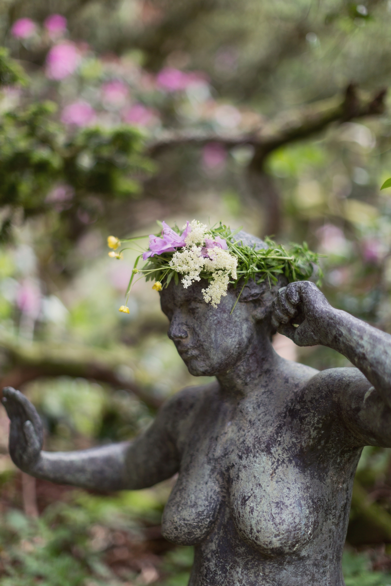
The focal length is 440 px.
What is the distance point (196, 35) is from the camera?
3725 millimetres

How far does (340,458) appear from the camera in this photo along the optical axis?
0.98m

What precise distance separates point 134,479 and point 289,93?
3848 mm

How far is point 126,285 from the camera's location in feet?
15.1

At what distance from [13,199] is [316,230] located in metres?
2.58

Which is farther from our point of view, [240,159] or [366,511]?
[240,159]

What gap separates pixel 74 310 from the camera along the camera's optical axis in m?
3.88

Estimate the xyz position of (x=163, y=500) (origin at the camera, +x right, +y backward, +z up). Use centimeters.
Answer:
(-19, -256, -123)

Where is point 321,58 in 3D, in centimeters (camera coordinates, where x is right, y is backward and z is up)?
(77, -267, 144)

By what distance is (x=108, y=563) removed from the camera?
2090 mm

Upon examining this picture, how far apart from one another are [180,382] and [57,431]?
3.17 feet

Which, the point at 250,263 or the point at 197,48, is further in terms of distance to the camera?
the point at 197,48

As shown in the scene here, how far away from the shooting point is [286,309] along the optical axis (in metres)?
0.89

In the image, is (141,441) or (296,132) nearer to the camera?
(141,441)

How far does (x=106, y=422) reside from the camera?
2.95m

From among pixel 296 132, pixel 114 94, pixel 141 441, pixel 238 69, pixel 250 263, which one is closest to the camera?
pixel 250 263

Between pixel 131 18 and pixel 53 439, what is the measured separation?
3368 mm

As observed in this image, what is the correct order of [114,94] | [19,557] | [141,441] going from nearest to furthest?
[141,441] < [19,557] < [114,94]

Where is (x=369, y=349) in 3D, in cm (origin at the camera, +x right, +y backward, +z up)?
(30, -76, -10)

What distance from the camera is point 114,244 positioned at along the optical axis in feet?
3.37

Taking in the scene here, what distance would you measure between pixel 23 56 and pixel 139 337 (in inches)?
94.8

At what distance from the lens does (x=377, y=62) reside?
9.41ft

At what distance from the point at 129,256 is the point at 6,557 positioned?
423 centimetres
